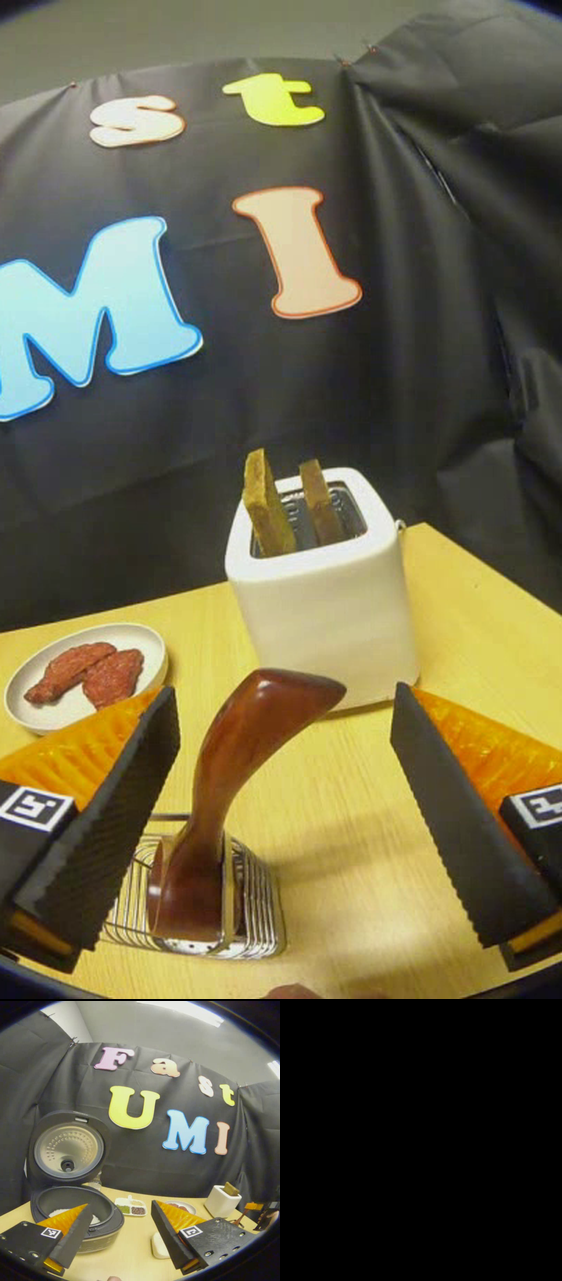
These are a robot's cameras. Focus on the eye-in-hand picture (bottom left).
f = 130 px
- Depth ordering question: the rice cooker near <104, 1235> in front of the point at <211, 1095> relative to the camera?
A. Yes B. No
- A. Yes
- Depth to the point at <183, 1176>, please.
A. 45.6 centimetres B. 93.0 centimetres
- B. 93.0 centimetres
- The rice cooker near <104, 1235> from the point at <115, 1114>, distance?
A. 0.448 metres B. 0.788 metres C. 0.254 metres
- B. 0.788 metres
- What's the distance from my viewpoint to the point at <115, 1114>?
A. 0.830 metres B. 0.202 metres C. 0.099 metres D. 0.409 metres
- A. 0.830 metres
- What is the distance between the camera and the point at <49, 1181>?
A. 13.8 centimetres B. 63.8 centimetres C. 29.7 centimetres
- C. 29.7 centimetres
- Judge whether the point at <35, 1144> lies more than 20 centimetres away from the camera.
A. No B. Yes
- B. Yes
